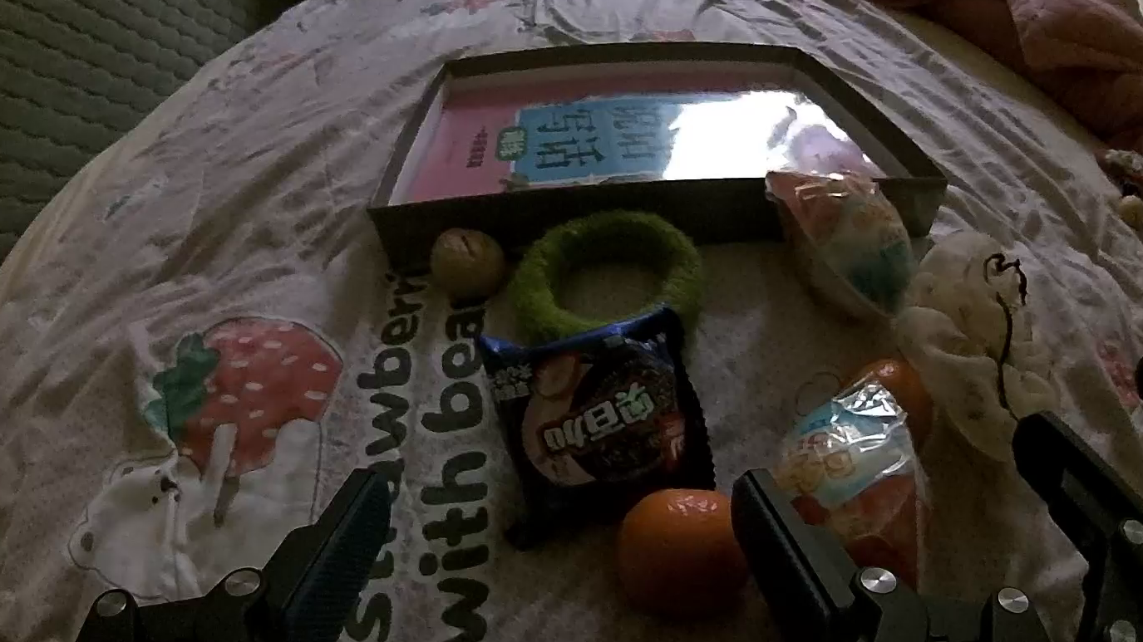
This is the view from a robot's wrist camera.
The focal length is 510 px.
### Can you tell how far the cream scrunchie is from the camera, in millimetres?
130mm

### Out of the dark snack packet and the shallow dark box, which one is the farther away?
the shallow dark box

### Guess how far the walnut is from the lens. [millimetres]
206mm

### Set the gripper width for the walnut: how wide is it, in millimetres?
32mm

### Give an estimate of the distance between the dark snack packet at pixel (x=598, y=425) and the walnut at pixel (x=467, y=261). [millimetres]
97mm

